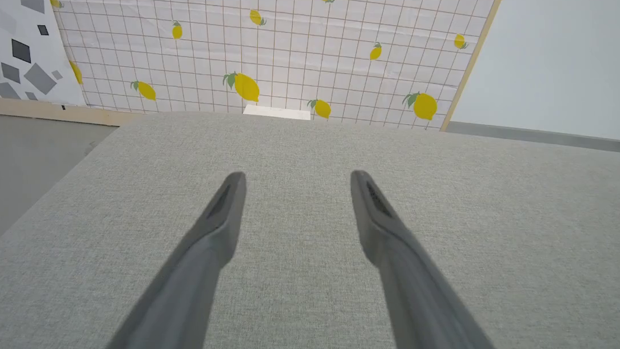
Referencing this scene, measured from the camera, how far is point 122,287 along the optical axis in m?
0.185

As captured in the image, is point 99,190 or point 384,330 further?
point 99,190

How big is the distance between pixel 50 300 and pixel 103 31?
33.30 inches

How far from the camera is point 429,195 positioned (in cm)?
30.2

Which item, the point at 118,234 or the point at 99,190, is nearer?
the point at 118,234

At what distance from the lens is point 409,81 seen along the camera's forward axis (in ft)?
2.767

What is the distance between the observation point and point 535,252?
259mm

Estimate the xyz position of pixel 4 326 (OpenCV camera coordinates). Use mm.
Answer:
(-193, 98, 157)

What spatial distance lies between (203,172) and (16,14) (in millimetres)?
935

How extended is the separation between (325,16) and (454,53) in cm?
37.5

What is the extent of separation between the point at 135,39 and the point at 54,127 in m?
0.457

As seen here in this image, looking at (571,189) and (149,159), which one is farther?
(571,189)

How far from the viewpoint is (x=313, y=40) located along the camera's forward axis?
2.505 ft

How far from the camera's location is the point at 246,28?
2.424 feet

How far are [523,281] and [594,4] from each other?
1.164m

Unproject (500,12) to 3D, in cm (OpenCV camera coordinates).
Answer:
(59.8, -50.9, 88.8)

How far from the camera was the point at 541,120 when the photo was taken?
1.135 meters

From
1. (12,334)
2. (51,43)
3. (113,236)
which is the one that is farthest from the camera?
(51,43)

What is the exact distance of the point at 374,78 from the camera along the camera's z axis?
2.738 feet

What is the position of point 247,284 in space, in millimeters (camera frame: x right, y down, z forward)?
(-44, 77, 198)

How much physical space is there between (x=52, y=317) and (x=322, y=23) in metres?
0.786

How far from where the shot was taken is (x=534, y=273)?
0.791 feet

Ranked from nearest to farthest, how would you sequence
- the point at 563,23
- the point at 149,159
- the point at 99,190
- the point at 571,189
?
the point at 99,190 < the point at 149,159 < the point at 571,189 < the point at 563,23
